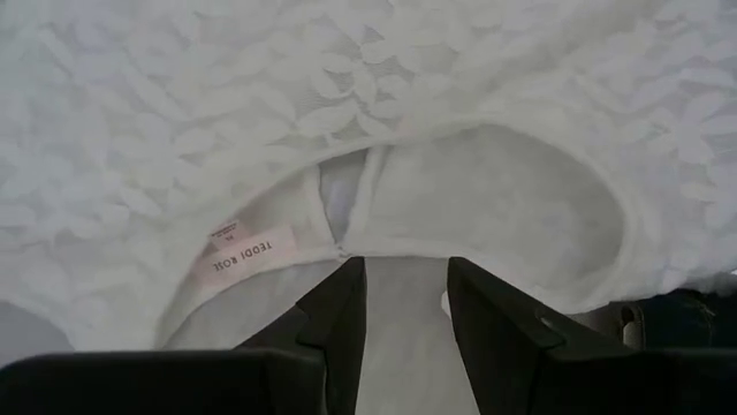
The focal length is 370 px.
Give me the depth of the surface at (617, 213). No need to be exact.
Approximately 0.19 metres
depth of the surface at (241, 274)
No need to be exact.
Approximately 0.17 metres
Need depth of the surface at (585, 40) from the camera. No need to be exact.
Approximately 0.20 metres
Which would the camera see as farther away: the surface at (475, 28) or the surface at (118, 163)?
The surface at (475, 28)
